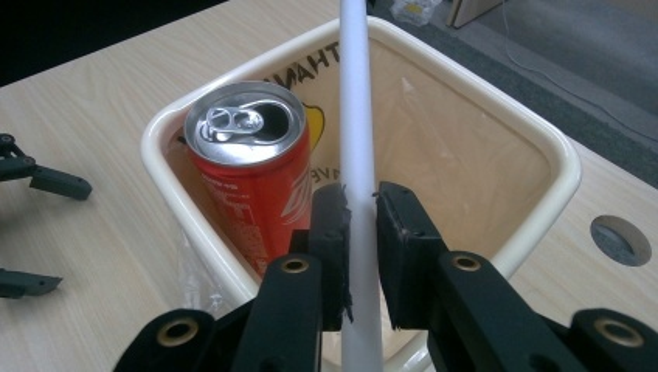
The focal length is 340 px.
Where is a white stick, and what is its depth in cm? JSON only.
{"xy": [354, 117], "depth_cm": 11.3}
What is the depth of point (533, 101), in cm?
133.0
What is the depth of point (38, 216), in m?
0.289
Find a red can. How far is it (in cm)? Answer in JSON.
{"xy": [250, 174], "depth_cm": 14.2}
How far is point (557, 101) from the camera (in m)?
1.335
